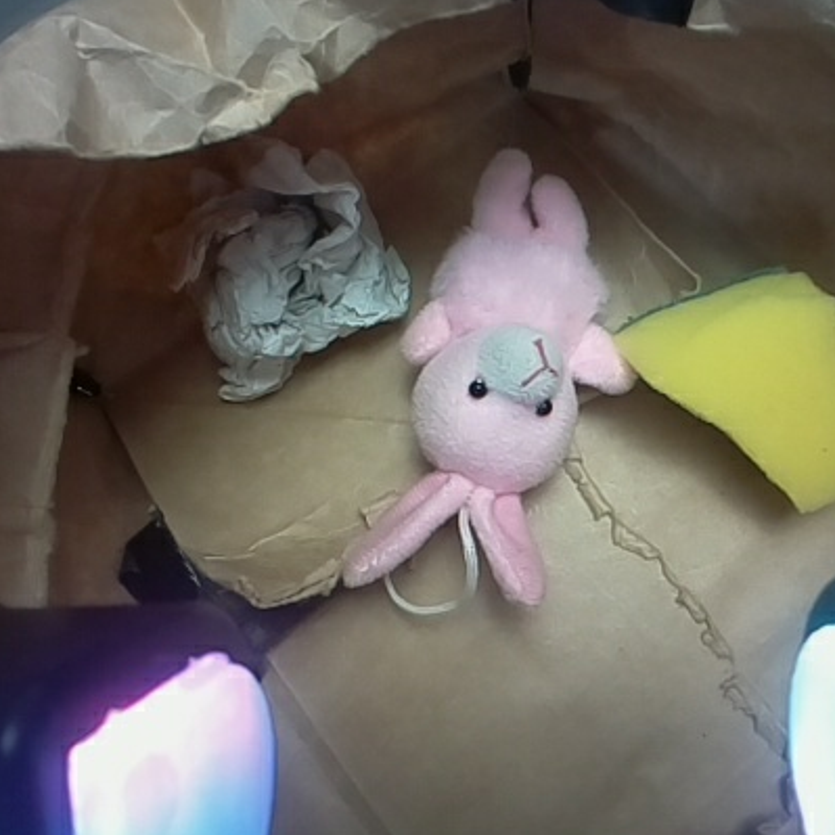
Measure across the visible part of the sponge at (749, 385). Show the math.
Real span ≈ 5.0 cm
Edges: (717, 291), (787, 495)
Span in pixels = √((787 − 717)² + (495 − 291)²) = 216 px
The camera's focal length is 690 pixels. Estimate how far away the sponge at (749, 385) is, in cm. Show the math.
Depth = focal length × real span / span in pixels = 690 × 5.0 / 216 = 16.0 cm
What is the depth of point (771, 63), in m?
0.15
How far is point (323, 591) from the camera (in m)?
0.15
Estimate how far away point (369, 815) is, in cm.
16.1
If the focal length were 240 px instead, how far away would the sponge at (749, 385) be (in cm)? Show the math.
Depth = focal length × real span / span in pixels = 240 × 5.0 / 216 = 5.6 cm
